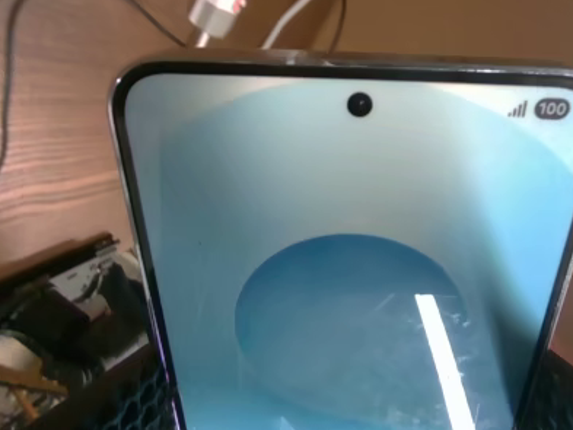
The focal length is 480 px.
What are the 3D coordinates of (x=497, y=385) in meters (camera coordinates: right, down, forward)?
(0.040, 0.033, 0.087)

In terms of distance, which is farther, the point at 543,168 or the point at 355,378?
the point at 355,378

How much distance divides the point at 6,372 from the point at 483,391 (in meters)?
0.637

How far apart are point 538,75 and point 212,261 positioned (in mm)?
59

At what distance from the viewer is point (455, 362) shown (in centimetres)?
8.5

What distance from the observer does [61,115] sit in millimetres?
462

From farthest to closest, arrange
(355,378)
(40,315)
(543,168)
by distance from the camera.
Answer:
1. (40,315)
2. (355,378)
3. (543,168)

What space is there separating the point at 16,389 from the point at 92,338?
172 millimetres

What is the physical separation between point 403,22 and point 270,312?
2.788 feet

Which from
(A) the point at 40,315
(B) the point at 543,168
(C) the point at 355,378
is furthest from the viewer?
(A) the point at 40,315

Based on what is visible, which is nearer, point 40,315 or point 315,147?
point 315,147

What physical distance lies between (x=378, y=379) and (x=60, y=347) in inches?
20.28

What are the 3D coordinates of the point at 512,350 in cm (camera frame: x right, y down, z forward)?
(4.1, 2.5, 8.2)

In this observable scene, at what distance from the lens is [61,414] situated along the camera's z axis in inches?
2.75

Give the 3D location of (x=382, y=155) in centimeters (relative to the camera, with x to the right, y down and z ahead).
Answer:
(1.5, -0.9, 7.0)

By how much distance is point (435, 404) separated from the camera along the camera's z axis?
0.091m

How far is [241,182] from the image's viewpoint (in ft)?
0.247

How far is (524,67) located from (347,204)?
0.107 feet

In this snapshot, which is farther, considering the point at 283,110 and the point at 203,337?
the point at 203,337

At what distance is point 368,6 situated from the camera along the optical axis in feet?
2.744

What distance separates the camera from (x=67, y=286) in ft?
2.000

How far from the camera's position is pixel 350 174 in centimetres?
7.2

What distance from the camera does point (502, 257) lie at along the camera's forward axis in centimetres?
7.4
